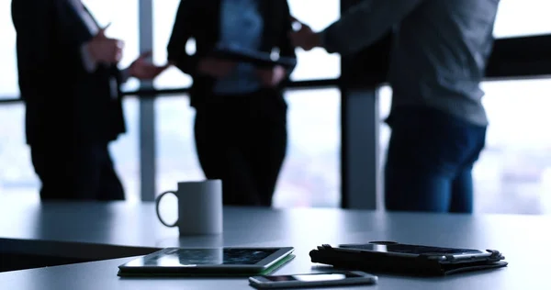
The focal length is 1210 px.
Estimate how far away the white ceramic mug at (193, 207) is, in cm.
209.9
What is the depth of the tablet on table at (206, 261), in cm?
164.6
